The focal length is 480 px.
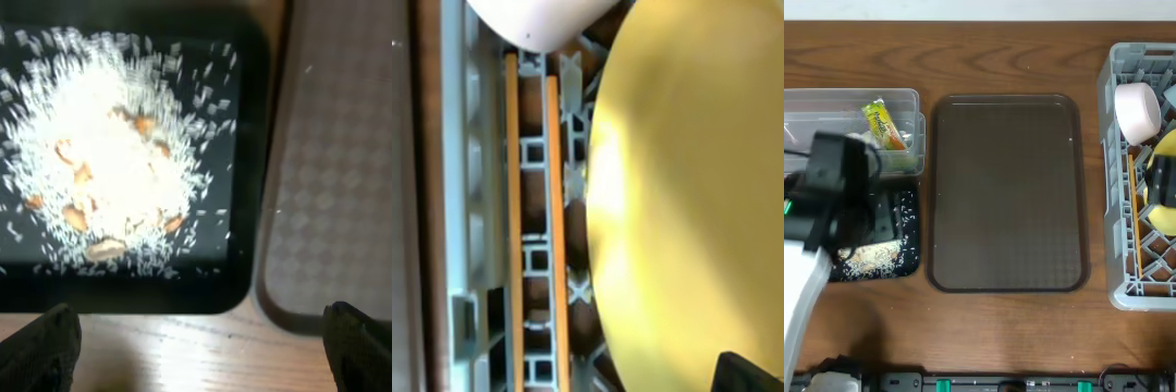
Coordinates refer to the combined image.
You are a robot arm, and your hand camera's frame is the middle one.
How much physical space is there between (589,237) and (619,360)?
69 mm

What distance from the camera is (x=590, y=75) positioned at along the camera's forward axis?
0.32 m

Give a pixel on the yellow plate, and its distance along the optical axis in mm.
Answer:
(725,210), 206 mm

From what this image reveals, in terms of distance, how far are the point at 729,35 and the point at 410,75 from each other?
0.706 feet

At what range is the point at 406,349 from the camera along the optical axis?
0.990ft

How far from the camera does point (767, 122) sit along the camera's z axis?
7.13 inches

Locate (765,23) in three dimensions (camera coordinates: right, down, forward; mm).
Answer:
(56, -56, 169)

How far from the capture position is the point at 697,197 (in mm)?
222

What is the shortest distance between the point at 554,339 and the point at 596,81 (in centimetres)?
16.1

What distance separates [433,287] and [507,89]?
0.14m

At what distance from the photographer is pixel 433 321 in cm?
30.4

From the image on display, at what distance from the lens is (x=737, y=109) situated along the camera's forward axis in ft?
0.64

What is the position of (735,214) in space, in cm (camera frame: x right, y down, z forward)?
(5.7, 0.8, 20.0)

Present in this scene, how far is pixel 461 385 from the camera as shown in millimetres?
211

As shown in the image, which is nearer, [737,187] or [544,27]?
[737,187]

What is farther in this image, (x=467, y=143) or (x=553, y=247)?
(x=553, y=247)

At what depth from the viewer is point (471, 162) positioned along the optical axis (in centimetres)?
23.5
